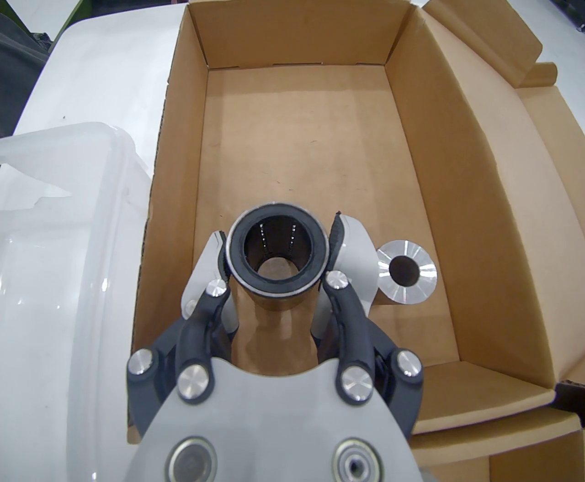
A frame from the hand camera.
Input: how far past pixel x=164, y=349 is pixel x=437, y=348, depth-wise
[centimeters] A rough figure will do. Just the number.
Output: 8
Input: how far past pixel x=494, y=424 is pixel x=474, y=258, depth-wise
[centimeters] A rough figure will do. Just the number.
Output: 5
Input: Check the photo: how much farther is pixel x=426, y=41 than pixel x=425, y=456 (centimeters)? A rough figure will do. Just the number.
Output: 9
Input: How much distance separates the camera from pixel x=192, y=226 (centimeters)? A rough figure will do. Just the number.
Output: 18
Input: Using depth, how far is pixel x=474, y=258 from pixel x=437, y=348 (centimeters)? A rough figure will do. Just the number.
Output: 7
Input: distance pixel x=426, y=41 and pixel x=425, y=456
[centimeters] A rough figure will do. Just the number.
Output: 29
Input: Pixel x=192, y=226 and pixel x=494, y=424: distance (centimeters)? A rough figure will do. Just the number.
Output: 22
